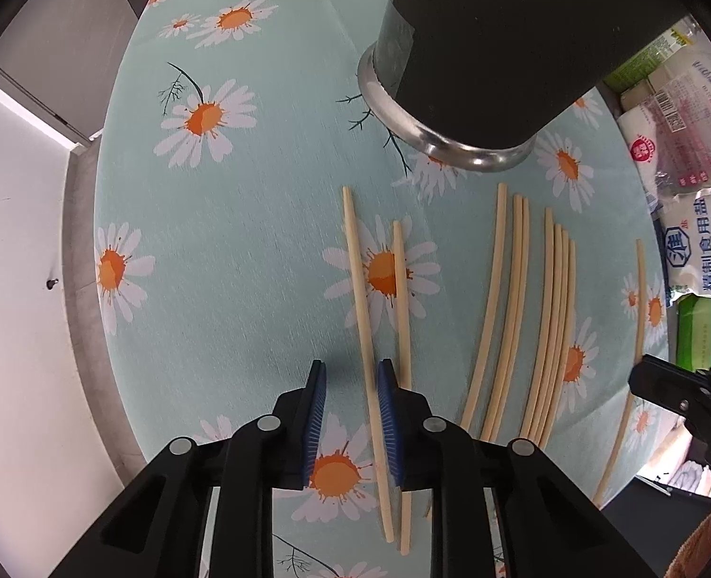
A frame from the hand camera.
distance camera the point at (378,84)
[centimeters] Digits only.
13.0
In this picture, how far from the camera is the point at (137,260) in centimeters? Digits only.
12.1
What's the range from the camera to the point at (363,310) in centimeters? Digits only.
13.1
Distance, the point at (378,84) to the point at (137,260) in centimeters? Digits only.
15.8
